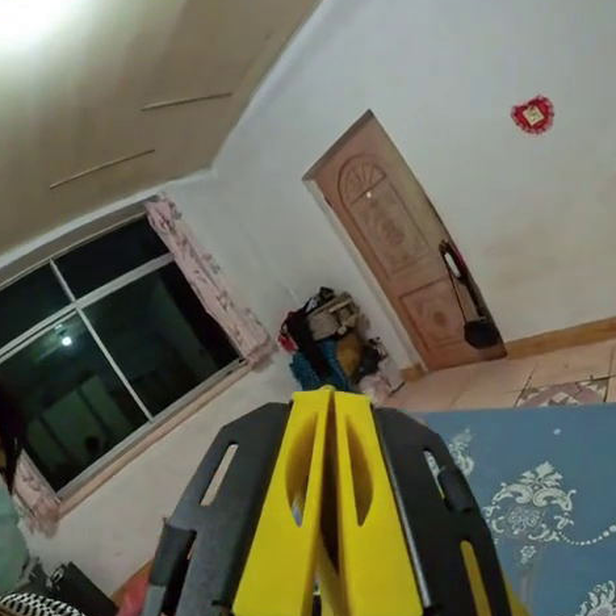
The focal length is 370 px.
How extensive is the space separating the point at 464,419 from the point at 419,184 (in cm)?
229.9

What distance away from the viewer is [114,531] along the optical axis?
116.61 inches

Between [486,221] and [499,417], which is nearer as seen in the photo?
[499,417]

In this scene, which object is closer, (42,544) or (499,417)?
(499,417)

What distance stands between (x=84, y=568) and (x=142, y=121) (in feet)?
14.214

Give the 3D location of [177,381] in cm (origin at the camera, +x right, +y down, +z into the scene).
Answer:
(-152.4, 80.0, 411.7)

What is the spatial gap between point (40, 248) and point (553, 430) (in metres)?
4.703

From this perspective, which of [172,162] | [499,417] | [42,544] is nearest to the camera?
[499,417]

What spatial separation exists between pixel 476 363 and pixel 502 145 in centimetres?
200.7

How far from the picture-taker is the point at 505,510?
88.0cm

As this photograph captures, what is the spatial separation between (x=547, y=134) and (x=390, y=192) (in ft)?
4.848

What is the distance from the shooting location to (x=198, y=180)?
15.450 ft

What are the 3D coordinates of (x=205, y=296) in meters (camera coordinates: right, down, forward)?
(-1.183, -0.167, 4.275)

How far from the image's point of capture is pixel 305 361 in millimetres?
4202

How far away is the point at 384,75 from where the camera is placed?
2.899m

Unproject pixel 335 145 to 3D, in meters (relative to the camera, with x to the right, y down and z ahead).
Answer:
(0.250, -1.602, 3.536)

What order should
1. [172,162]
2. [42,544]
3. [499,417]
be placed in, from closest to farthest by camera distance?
[499,417]
[42,544]
[172,162]

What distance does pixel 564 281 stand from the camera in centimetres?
250.3

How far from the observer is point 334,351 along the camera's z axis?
12.968 feet

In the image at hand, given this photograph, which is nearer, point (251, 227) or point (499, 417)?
point (499, 417)

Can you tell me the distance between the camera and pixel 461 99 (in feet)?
8.409

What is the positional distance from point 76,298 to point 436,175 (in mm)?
3912

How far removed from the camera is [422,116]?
284.3cm
